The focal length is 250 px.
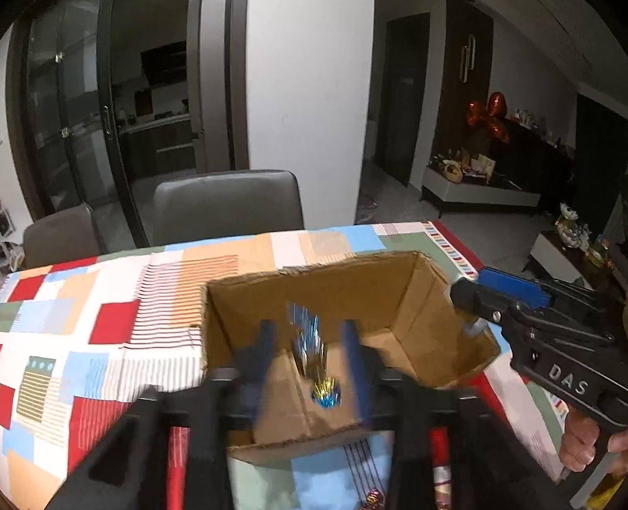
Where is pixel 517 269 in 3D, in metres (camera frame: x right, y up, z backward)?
(1.729, -0.106, -1.644)

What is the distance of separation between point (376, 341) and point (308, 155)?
1091mm

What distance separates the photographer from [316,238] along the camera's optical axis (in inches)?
21.35

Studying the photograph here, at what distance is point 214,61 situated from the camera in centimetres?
90.8

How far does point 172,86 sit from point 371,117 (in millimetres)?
2722

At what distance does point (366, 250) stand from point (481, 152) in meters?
2.547

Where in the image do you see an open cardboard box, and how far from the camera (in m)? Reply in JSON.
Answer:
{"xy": [398, 312], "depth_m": 0.326}

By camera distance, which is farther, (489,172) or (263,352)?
(489,172)

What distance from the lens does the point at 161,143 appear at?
2.501m

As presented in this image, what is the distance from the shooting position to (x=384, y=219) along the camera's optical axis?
2.088 metres

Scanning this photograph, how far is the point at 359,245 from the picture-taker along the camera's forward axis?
531mm

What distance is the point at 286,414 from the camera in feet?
0.823

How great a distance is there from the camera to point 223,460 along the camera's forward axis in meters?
0.049

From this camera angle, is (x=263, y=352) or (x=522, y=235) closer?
(x=263, y=352)

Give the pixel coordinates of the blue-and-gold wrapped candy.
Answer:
(314, 358)

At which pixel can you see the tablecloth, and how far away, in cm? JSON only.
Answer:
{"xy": [105, 312], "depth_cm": 34.0}

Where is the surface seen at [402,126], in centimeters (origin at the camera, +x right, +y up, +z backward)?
(103.5, 149.3, -255.1)

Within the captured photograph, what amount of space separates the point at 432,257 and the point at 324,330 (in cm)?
33.3

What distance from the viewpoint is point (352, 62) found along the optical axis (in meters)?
0.947

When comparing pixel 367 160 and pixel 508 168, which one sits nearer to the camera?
pixel 508 168
